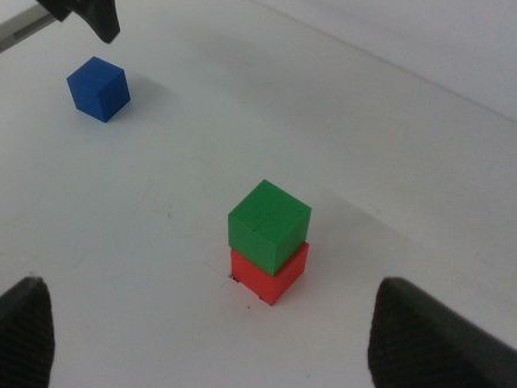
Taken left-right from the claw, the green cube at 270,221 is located 6.2cm right.
